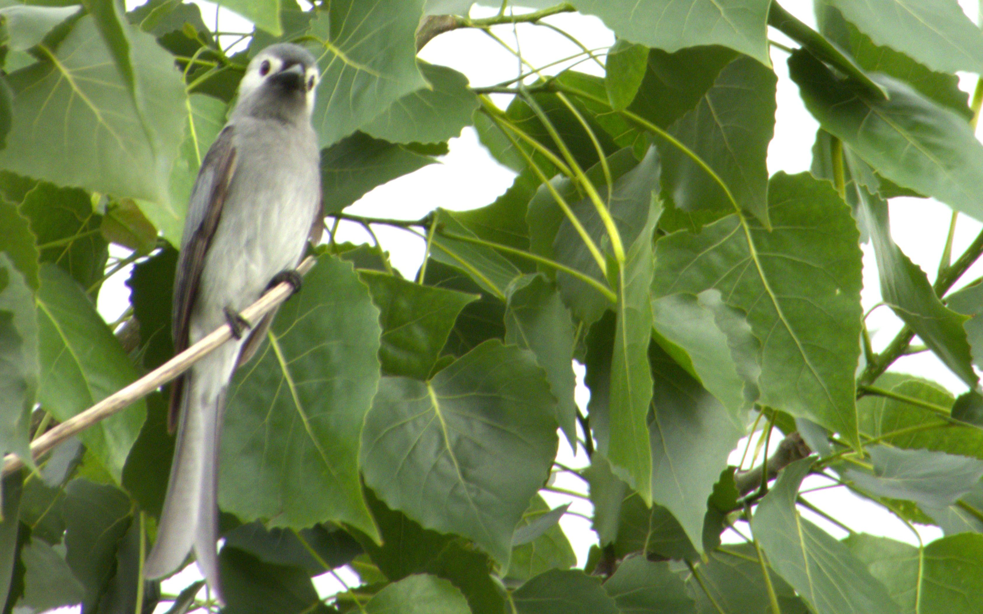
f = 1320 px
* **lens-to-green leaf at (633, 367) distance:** 56.0 cm.
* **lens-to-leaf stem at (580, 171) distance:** 69.5 cm.
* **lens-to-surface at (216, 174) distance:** 71.4 cm.
